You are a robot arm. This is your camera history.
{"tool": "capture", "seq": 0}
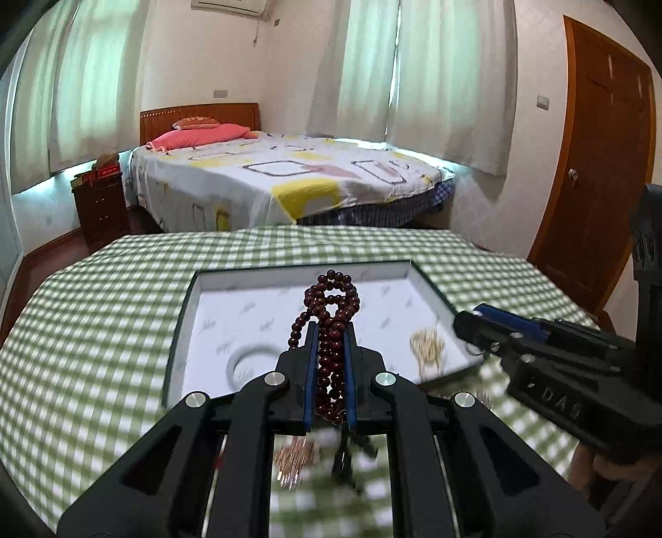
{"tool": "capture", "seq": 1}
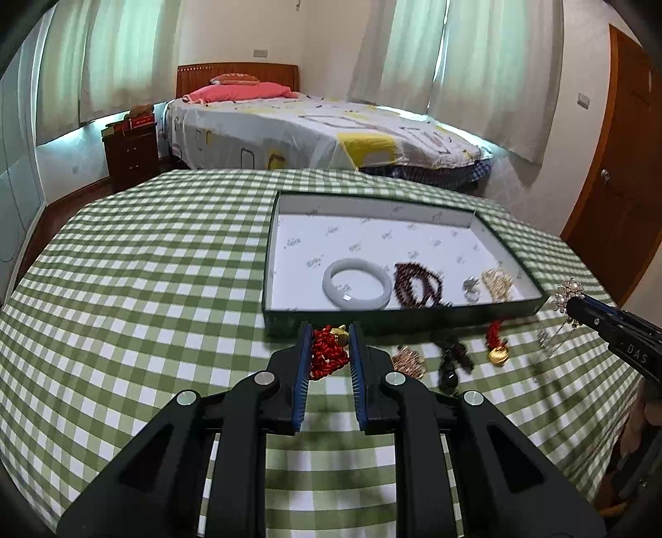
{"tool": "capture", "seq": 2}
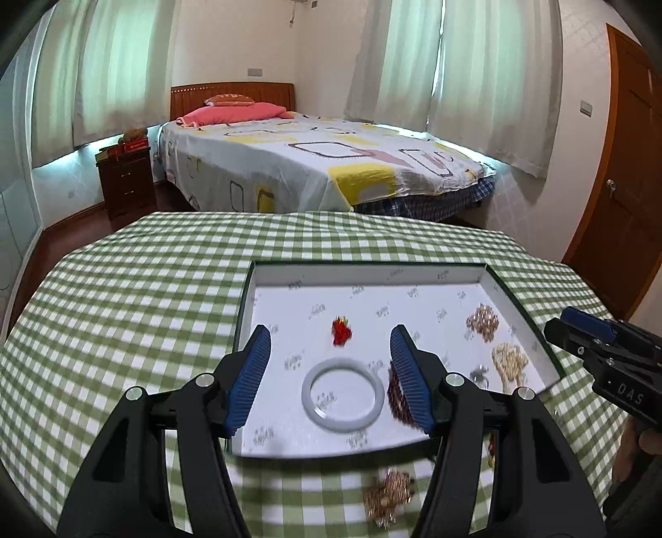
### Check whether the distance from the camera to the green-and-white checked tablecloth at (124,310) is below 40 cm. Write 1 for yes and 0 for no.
1

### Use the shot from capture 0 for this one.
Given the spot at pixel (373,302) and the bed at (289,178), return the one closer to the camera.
spot at pixel (373,302)

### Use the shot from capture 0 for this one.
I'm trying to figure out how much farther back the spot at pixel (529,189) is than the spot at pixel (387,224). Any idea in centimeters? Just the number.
18.1

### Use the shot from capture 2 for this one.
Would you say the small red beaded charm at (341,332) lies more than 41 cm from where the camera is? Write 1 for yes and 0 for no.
0

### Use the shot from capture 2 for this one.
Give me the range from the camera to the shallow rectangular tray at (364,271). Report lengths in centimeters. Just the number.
31.1

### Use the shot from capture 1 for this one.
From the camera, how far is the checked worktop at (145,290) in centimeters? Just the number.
21.2

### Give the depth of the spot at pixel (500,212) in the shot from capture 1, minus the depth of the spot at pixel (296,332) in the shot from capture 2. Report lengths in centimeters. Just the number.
32.9

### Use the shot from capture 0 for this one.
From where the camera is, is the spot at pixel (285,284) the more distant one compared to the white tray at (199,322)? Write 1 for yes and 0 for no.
1

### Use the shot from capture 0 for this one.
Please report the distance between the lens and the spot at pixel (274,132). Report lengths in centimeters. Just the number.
245.1

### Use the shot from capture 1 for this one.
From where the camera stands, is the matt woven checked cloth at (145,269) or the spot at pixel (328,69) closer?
matt woven checked cloth at (145,269)

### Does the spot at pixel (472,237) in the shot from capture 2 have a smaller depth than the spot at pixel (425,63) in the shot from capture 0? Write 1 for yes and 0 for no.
1

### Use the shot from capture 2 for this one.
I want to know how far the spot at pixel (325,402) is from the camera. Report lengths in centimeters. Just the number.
19.1

